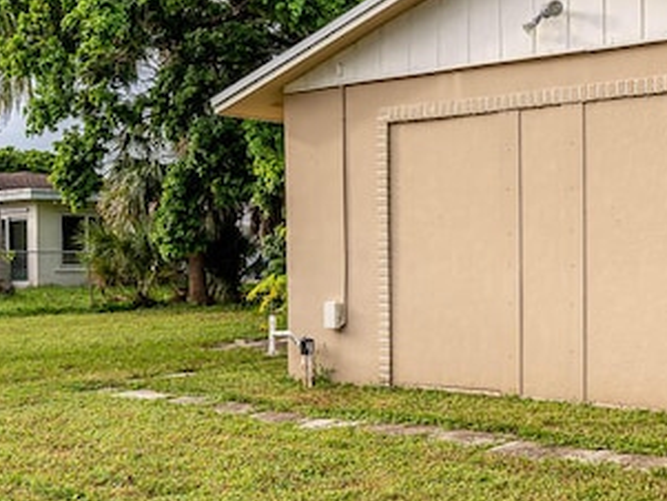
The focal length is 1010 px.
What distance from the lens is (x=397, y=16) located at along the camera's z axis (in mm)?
8681

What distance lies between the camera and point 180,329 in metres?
15.0

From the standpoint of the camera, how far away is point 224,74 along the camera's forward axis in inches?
602

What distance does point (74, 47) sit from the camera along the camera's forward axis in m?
15.3

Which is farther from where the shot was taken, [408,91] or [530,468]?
[408,91]

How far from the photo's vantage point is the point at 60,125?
53.8 feet

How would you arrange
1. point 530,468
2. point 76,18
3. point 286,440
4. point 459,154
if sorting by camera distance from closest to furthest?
point 530,468, point 286,440, point 459,154, point 76,18

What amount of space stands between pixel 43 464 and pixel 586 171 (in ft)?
14.5

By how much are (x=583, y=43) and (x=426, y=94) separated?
4.97 feet

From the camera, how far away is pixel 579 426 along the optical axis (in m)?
6.77

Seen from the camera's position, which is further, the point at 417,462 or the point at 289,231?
the point at 289,231

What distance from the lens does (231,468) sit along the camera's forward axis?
5.80 m

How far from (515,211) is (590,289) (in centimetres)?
92

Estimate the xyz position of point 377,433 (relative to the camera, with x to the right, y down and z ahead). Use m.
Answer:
(0.30, 1.24, 6.79)

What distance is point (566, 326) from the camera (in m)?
7.76

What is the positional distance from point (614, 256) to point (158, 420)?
3.61 meters

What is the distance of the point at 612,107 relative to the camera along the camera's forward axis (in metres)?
7.49

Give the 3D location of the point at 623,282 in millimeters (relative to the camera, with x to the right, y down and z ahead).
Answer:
(2174, 241, 7433)

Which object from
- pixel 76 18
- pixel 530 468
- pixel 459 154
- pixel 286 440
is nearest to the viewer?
pixel 530 468

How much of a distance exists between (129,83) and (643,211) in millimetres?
10393

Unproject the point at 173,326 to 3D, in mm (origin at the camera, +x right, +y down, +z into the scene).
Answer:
(-2410, 1163, 15370)

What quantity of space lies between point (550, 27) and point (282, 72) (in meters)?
2.57

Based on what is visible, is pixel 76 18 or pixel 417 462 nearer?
pixel 417 462
